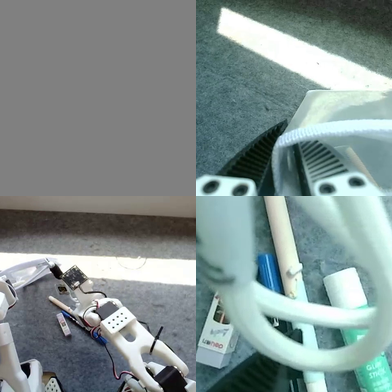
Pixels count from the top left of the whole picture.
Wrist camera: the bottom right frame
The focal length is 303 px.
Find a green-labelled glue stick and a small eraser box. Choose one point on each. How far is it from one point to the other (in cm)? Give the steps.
Green-labelled glue stick: pixel (370, 369), depth ≈ 16.2 cm
Small eraser box: pixel (215, 335), depth ≈ 16.3 cm
Difference across the image ≈ 8.5 cm
Depth difference = 16.3 − 16.2 = 0.1 cm
Straight-line distance = √(difference across the image² + depth difference²) = √(8.5² + 0.1²) = 8.5 cm
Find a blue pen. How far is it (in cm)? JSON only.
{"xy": [270, 277], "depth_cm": 17.5}
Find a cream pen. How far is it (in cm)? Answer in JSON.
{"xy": [279, 228], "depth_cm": 17.5}
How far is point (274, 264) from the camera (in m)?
0.178
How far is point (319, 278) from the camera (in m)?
0.183
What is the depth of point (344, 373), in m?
0.178
